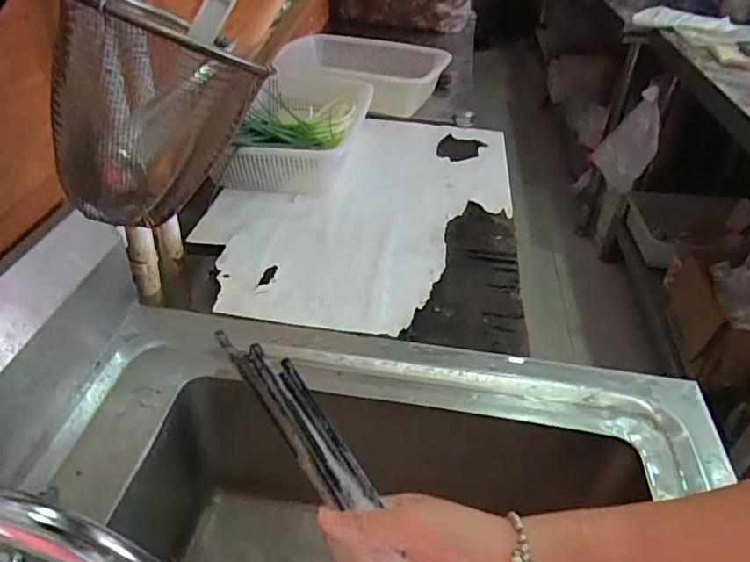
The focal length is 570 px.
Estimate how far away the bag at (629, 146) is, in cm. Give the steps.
Edge pixels: (659, 88), (598, 169)
Physical size: about 31.1 cm
Apparent size = sqrt((659 - 598)^2 + (169 - 88)^2) = 101 px
Distance = focal length * physical size / apparent size = 570 * 31.1 / 101 = 175.5 cm
